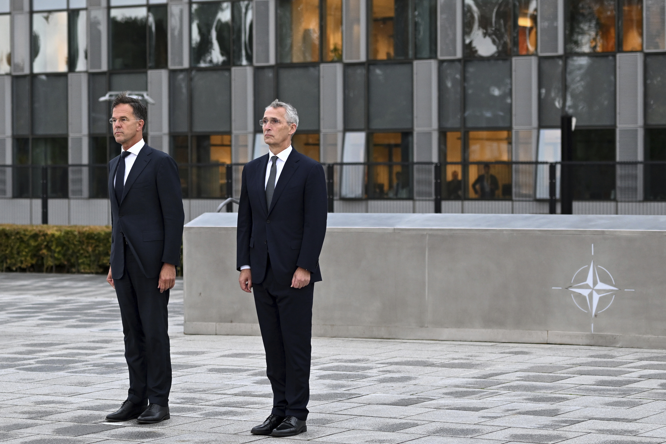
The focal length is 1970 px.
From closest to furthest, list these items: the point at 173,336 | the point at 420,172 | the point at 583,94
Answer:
the point at 173,336
the point at 420,172
the point at 583,94

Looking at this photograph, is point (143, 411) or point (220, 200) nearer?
point (143, 411)

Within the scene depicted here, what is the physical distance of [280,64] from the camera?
2138 inches

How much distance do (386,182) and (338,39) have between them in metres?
17.3

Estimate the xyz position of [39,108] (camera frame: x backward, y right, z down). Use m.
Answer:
(-59.28, -8.81, -3.41)

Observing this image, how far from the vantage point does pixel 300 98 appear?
53969 mm

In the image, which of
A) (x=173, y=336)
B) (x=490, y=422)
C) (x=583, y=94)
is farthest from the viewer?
(x=583, y=94)

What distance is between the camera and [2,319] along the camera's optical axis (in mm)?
24141

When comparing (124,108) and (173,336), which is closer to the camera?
(124,108)

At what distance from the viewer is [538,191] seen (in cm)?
3262

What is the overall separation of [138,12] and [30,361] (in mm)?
40740

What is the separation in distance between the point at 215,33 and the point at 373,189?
19.0 m

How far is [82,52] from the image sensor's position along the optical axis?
58437 mm

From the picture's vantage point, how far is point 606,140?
159 feet

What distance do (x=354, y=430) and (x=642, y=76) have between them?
3752 cm

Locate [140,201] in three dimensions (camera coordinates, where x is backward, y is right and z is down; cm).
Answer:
(-1207, -118, -12)

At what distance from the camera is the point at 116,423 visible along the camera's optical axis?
12.0 meters

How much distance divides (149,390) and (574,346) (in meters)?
7.08

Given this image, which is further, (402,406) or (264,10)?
(264,10)

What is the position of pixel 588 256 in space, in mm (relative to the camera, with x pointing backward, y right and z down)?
(-18297, 2368, 319)

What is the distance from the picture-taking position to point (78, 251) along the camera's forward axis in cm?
3959

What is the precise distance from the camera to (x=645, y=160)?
42.7 meters

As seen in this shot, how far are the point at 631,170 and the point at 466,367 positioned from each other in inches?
664
